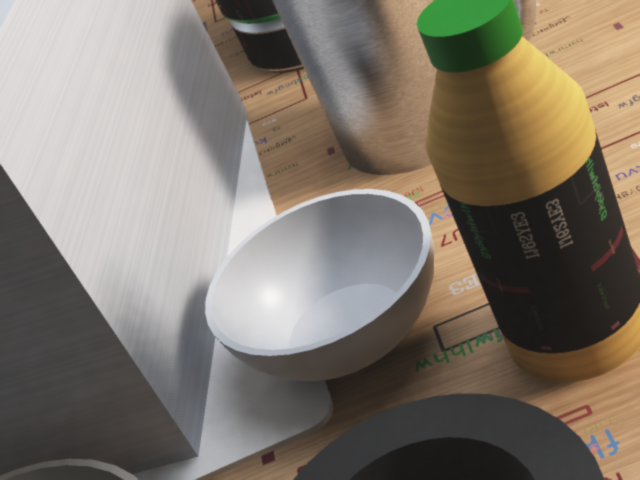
what is distance between the surface at (45, 471) and the bottle at (529, 193)
[inches] No need to be exact. Answer in a sentence. -> The distance is about 8 in.
Estimate the distance between the camera and the bowl at (324, 285). [inches] No need to be exact. Tell me briefly. -> Roughly 19 in.
how much behind the bottle at (529, 193) is the surface at (295, 221)
[inches] No need to be exact. Tell me briefly. -> By about 5 in.
Estimate depth: the surface at (45, 471). [inches] No need to be exact. Answer in a sentence. -> I'd estimate 17 in.
